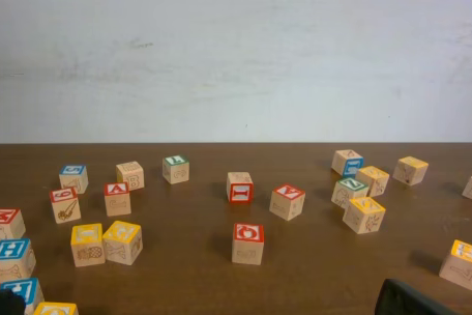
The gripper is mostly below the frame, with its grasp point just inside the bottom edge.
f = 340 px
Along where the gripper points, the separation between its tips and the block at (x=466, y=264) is 18.7 cm.
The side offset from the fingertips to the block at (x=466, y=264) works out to 26.8 cm to the right.
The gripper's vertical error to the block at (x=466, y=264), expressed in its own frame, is 13.7 cm down.
